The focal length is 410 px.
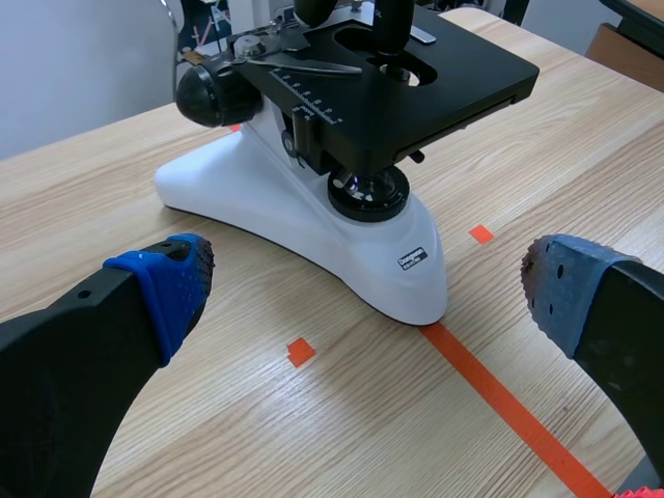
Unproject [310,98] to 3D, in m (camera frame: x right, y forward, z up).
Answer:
(-0.014, 0.232, 0.091)

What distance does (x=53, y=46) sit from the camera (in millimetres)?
1071

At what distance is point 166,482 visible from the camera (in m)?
0.263

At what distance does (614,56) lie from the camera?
783mm

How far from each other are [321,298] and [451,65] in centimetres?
20.3

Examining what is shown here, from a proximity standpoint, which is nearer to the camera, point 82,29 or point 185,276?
point 185,276

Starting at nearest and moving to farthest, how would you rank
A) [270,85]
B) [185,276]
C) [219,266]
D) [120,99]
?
[185,276], [270,85], [219,266], [120,99]

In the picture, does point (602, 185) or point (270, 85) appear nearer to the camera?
point (270, 85)

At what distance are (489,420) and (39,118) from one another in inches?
53.17

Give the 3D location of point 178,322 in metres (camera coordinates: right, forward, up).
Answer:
(-0.039, 0.101, -0.016)

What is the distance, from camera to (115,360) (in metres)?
0.080

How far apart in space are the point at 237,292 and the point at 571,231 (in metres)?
0.333

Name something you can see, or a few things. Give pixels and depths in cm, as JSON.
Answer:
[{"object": "matching black knob", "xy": [213, 94], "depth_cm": 28.9}]

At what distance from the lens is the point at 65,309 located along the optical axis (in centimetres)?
6.9

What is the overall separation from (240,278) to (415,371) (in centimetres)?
16.9

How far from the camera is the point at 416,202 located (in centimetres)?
33.6

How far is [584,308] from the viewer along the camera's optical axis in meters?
0.090

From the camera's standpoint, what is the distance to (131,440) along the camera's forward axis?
0.278 meters
